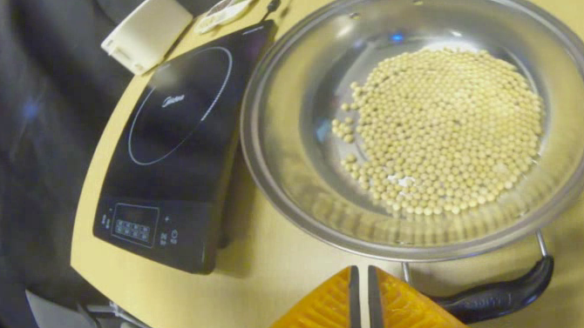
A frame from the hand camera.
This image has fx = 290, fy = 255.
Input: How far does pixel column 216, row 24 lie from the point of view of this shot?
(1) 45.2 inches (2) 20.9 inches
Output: (2)
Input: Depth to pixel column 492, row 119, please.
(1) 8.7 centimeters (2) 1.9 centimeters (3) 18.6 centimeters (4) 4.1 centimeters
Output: (3)
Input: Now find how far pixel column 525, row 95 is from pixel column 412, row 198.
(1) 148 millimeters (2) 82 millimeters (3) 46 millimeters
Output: (1)
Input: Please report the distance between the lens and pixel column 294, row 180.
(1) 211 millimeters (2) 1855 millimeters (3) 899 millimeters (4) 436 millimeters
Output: (1)
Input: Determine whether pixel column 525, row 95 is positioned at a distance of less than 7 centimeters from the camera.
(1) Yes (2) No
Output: (2)
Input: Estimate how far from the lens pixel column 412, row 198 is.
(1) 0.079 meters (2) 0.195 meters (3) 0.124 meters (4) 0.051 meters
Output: (2)
